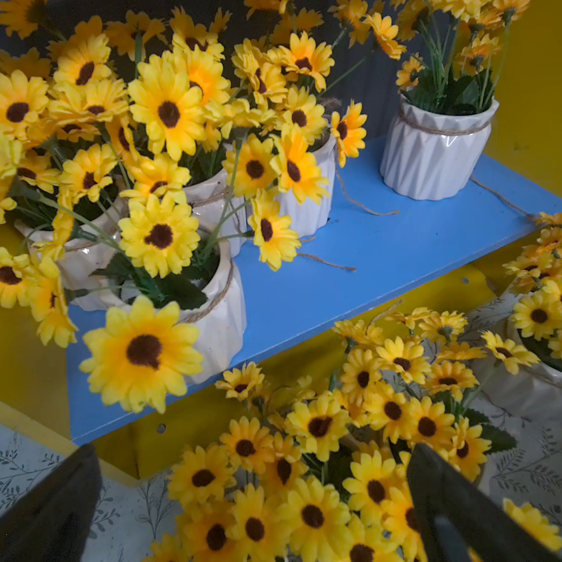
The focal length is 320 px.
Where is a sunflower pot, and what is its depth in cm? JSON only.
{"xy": [434, 145], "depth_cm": 29.6}
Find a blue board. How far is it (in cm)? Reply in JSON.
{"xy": [403, 248], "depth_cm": 29.7}
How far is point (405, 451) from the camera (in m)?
0.211
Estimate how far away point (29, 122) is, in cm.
15.4
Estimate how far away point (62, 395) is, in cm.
21.9
